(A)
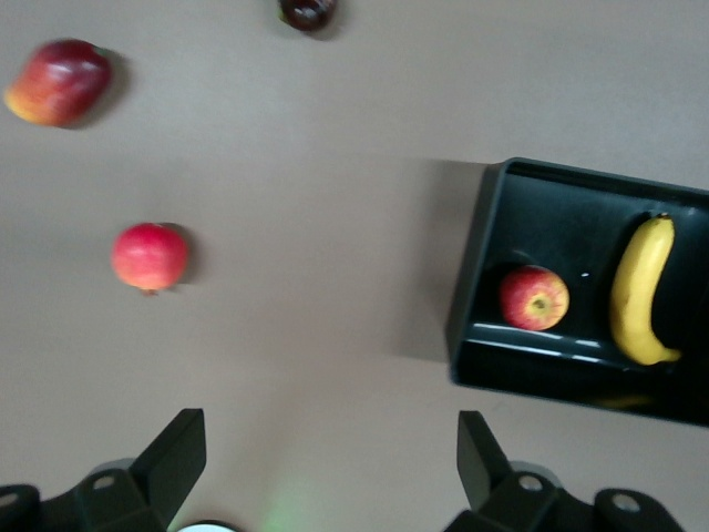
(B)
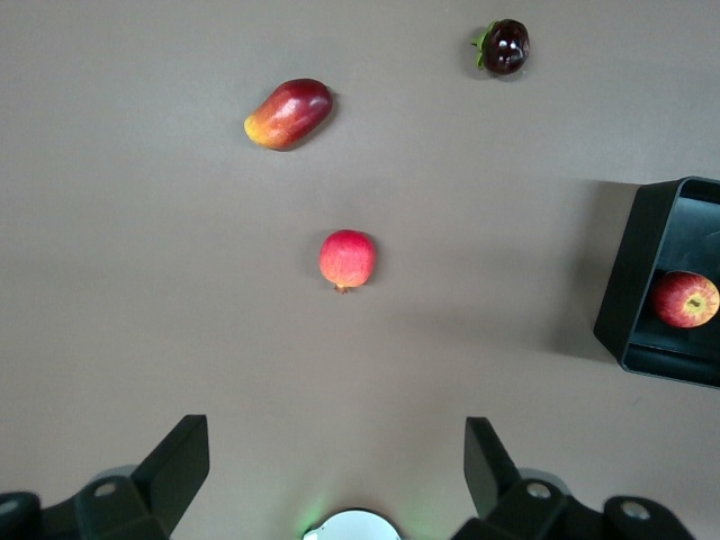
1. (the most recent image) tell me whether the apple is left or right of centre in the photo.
right
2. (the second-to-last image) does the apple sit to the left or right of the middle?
right
